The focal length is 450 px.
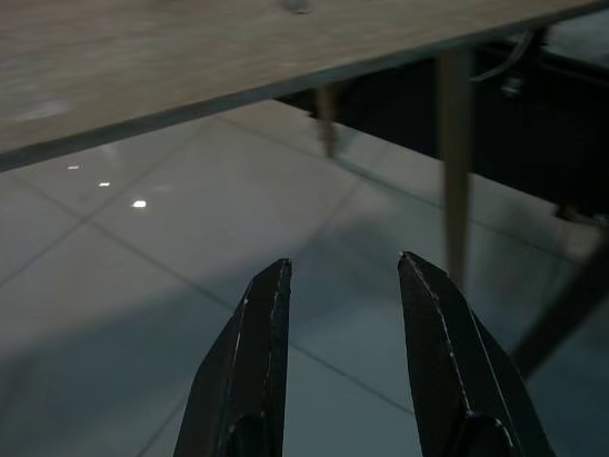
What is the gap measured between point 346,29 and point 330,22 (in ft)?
0.061

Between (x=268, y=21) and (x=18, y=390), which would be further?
(x=18, y=390)

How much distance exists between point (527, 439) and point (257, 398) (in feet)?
0.127

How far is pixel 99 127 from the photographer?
0.305 metres

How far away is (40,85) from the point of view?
32.7 cm

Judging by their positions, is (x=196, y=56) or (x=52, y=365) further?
(x=52, y=365)

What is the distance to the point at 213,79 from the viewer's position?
335mm

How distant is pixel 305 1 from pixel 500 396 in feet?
1.398

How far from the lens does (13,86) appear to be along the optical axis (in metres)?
0.326

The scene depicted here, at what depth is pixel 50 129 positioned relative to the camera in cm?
29.7

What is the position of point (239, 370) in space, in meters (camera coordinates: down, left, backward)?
(0.023, 0.010, -0.074)

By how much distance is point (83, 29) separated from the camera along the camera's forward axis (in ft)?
1.253

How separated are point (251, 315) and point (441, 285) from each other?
3.8cm

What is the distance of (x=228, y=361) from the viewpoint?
7.7cm

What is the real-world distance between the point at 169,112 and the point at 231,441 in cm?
29.0

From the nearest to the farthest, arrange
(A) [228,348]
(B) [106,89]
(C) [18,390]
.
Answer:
1. (A) [228,348]
2. (B) [106,89]
3. (C) [18,390]

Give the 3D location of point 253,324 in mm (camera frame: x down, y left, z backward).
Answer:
(17, 9, -84)

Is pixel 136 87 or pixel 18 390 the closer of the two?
pixel 136 87

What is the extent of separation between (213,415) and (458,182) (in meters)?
0.672

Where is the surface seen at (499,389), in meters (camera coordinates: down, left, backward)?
(0.025, -0.030, -0.071)

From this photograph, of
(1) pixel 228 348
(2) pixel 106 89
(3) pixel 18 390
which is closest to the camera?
(1) pixel 228 348

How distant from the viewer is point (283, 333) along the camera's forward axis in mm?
88

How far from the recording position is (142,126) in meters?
0.321
